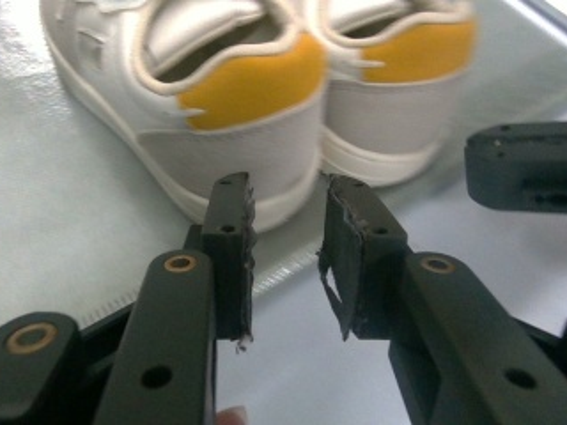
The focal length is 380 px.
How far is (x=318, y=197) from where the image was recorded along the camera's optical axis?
0.167m

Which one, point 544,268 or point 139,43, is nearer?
point 139,43

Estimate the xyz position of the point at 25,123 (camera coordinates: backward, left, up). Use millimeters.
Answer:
(-162, 114, 40)

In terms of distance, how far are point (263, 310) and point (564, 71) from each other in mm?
232

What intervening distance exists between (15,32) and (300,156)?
17.2 centimetres

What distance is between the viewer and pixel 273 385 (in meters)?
0.129

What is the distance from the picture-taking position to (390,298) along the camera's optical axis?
77 mm

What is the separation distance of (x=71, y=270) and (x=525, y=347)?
0.137m

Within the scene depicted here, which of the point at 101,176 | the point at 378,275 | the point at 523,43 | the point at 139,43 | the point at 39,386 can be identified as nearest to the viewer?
the point at 39,386

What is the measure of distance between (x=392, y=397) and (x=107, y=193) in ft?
0.431

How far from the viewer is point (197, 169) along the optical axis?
114 millimetres

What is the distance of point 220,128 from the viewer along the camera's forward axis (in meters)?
0.111

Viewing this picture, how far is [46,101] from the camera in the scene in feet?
0.554

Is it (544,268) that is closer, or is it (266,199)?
(266,199)

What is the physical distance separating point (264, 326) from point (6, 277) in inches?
3.69

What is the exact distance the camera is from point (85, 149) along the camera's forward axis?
0.527ft

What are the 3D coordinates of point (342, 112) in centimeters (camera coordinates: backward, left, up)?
(-14.2, -2.2, 3.7)

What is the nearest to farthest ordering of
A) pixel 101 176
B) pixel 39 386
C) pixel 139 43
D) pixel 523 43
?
pixel 39 386 < pixel 139 43 < pixel 101 176 < pixel 523 43

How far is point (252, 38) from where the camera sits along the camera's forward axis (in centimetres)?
10.9

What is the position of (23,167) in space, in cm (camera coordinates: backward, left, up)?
(-15.2, 10.7, 1.9)

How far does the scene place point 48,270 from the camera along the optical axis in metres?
0.134

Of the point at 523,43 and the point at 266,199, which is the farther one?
the point at 523,43
